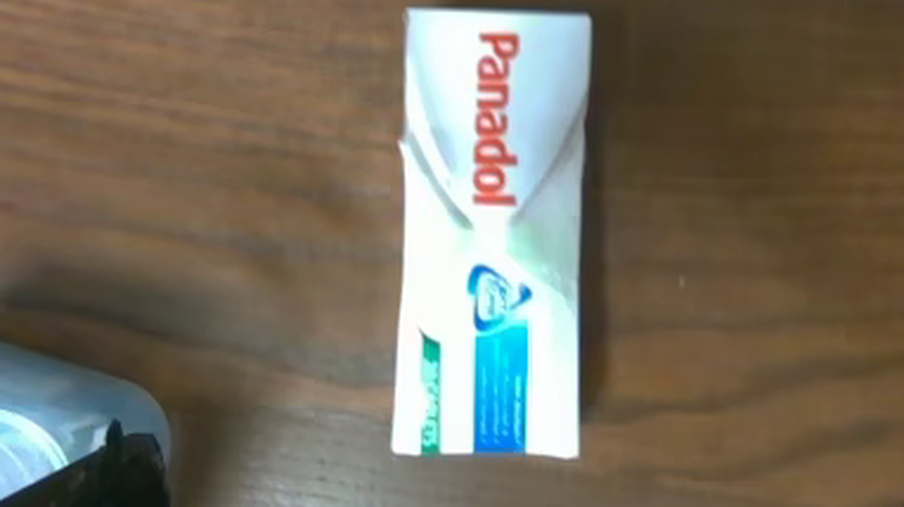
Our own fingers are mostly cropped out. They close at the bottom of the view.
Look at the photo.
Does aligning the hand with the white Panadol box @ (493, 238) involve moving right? Nope
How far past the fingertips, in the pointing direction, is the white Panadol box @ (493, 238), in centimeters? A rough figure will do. It's 11 cm.
